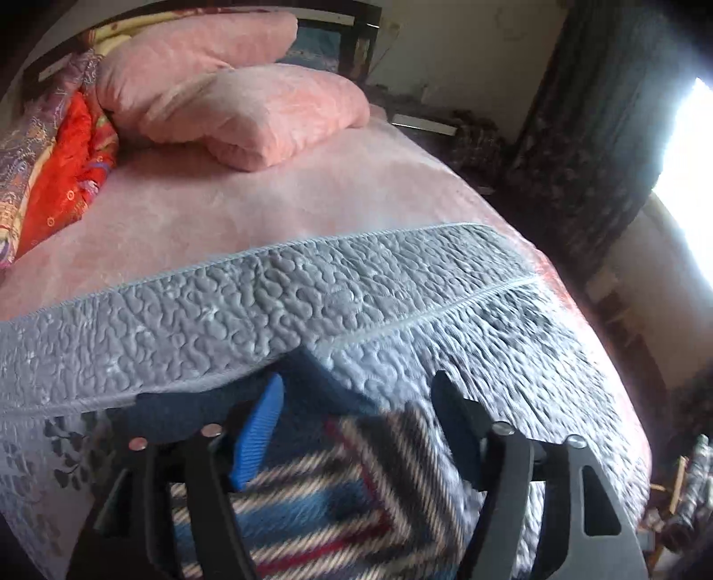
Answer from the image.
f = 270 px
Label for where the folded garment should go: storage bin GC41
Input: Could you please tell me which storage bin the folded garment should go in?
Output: The folded garment should go in storage bin GC41.
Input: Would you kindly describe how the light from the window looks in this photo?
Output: The window at the right is overexposed to bright white, while the area around it is fairly dim.
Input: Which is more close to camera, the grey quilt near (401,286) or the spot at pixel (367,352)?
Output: The spot at pixel (367,352)
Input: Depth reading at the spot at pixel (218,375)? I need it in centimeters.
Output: ~23.0 centimetres
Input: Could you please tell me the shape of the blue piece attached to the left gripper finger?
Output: Long and narrow
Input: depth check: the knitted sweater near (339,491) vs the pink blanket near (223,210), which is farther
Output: The pink blanket
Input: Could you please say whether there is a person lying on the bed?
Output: No, there isn't.
